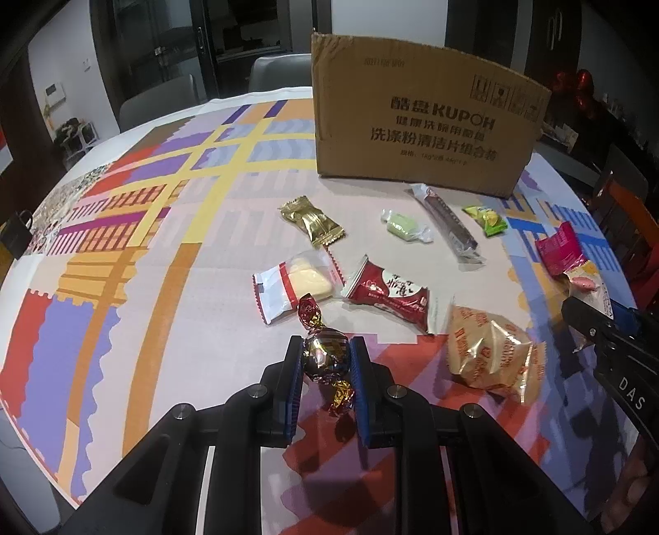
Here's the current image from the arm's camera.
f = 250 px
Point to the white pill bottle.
not visible
What's the depth to the pale green candy?
about 0.197 m
Which of point (x=254, y=270) and point (x=309, y=126) is the camera farther from?
point (x=309, y=126)
Locate a grey chair and estimate the distance from the camera (m).
(x=276, y=71), 0.527 m
Find the brown cardboard box and give the pixel.
(x=419, y=119)
Give the pixel coordinates of a gold candy.
(x=311, y=219)
Less than 0.5 m from the camera: is that where point (x=203, y=208) is? Yes or no?
yes
